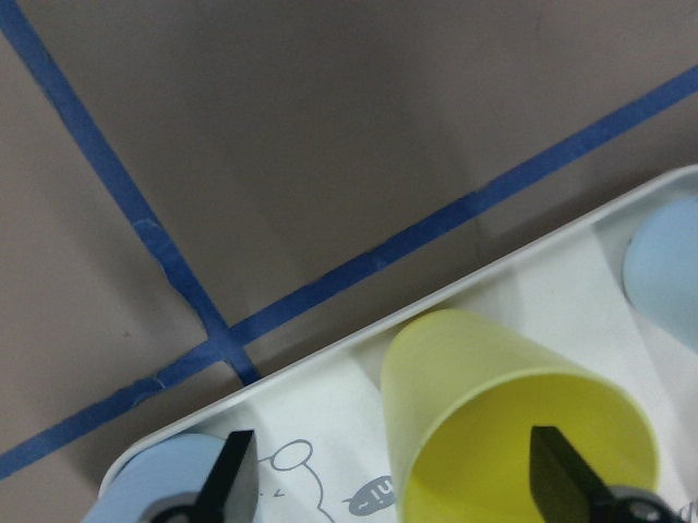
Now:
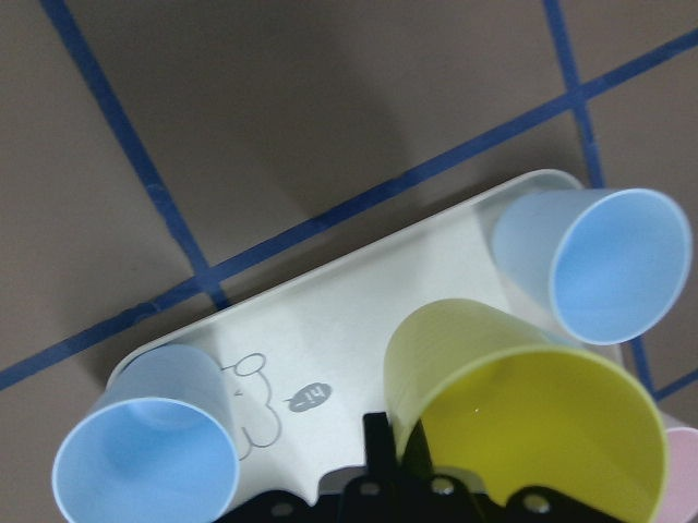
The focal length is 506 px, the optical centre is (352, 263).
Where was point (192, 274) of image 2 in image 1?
[205, 337]
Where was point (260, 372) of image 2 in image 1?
[306, 464]
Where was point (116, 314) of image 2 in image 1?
[108, 395]
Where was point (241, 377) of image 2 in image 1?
[281, 472]
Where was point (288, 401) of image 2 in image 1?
[347, 502]
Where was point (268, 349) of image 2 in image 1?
[316, 433]
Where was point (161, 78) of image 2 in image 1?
[146, 72]
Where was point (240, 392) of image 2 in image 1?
[281, 492]
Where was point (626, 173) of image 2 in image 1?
out of view
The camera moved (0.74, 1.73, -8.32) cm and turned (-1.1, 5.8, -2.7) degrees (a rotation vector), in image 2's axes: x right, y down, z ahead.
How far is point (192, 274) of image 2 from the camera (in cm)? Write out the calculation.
Same point in image 1: (205, 337)
Lens distortion: small
Without the rotation = (205, 337) rotated by (1.1, -5.8, 2.7) degrees = (145, 321)
Disparity in x = 145 - 192 = -47 px
Pixels from centre = 145 - 352 = -207 px
Depth = (focal length * move right - pixels from centre * move ahead) / disparity = (506 * 0.74 - (-207) * (-8.32)) / (-47) = (374.44 - 1722.24) / (-47) = -1347.8 / (-47) = 28.7 cm
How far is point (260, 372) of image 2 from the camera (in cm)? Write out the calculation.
Same point in image 1: (306, 464)
Lens distortion: small
Without the rotation = (306, 464) rotated by (1.1, -5.8, 2.7) degrees = (245, 452)
Disparity in y = 452 - 372 = 80 px
Pixels from centre = 452 - 263 = 189 px
Depth = (focal length * move down - pixels from centre * move ahead) / disparity = (506 * 1.73 - 189 * (-8.32)) / 80 = (875.38 - (-1572.48)) / 80 = 2447.86 / 80 = 30.6 cm
